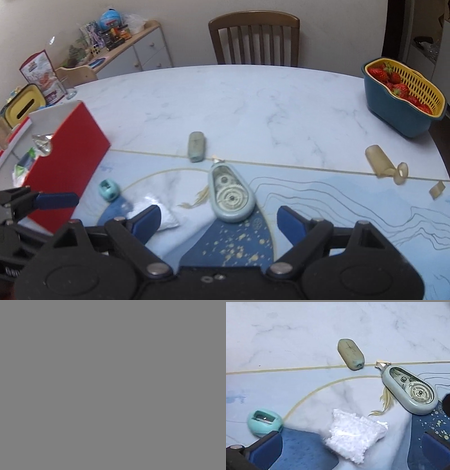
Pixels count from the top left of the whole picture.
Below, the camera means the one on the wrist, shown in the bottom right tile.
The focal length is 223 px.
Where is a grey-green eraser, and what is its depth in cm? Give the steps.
Position in the image: (350, 353)
Edge pixels: (342, 359), (359, 348)
Apparent span = sqrt((359 - 342)**2 + (359 - 348)**2) = 20 px
True span ~ 2.7 cm
Depth = focal length * true span / apparent span = 223 * 2.7 / 20 = 30.1 cm
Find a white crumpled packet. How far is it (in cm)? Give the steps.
Position in the image: (354, 437)
Edge pixels: (329, 426), (373, 444)
Apparent span = sqrt((373 - 329)**2 + (444 - 426)**2) = 48 px
True span ~ 4.9 cm
Depth = focal length * true span / apparent span = 223 * 4.9 / 48 = 22.8 cm
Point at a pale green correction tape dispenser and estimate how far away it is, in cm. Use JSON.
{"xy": [410, 389], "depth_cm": 27.6}
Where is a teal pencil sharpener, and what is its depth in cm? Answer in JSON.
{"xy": [264, 422], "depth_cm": 21.2}
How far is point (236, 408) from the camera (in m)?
0.235
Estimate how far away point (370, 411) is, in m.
0.263
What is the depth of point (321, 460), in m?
0.215
